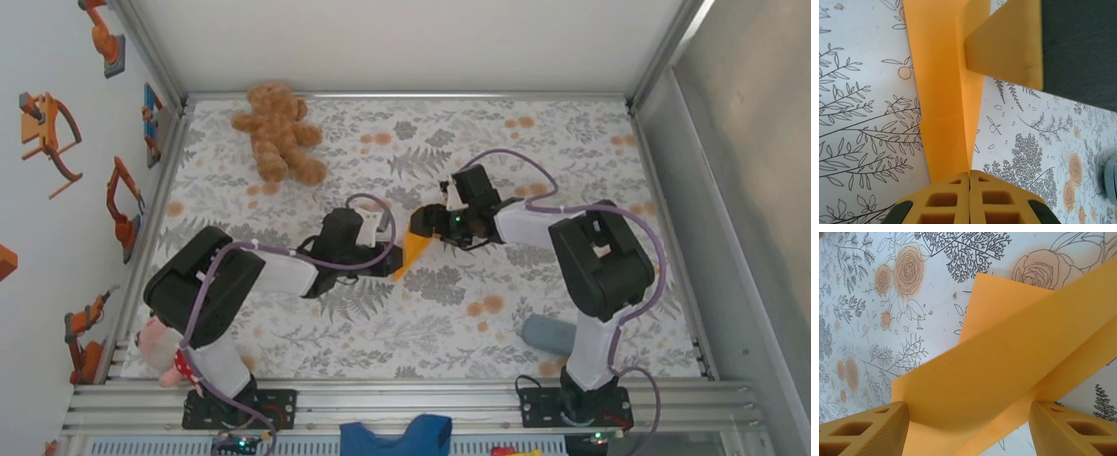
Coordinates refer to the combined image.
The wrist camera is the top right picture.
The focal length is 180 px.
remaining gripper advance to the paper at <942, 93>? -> 3 cm more.
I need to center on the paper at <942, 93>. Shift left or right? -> Left, I think.
